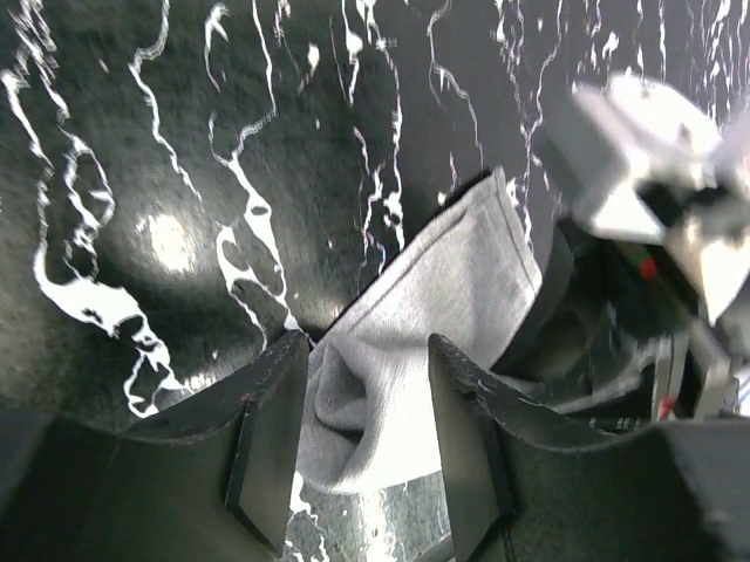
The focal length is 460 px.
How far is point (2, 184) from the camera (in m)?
0.130
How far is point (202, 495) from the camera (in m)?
0.062
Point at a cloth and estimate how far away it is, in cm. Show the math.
Location: (464, 281)
Edges: (329, 492), (504, 180)
Size in the image = √((504 - 329)² + (492 - 180)²) = 358 px
Physical size ≈ 18.6 cm
Distance from the camera = focal length · physical size / size in the image = 460 · 18.6 / 358 = 23.9 cm
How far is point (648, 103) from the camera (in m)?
0.125
